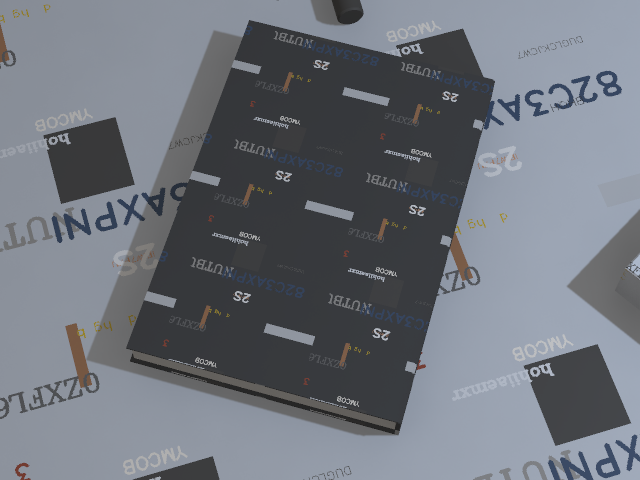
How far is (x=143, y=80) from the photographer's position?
76.5 centimetres

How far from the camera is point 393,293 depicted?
69.1 cm

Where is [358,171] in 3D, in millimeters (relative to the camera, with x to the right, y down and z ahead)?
(19, -34, 721)

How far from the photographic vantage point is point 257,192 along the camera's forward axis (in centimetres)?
71.5

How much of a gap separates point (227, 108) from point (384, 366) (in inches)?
6.33

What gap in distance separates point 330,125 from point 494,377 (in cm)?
15.2

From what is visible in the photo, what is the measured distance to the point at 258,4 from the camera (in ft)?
2.58

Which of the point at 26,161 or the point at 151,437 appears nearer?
the point at 151,437

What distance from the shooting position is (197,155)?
74.4cm

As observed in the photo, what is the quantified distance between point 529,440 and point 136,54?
29.1 cm

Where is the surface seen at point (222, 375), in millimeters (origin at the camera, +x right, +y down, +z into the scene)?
(-46, 64, 679)

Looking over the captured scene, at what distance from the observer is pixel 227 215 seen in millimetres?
709

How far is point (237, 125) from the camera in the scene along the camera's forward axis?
73.2 centimetres

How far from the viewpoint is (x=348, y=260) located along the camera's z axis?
27.51 inches

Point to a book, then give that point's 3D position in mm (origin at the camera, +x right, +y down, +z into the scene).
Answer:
(315, 227), at (-2, -6, 707)

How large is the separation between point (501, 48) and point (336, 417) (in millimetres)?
228

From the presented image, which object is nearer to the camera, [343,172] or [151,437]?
[151,437]
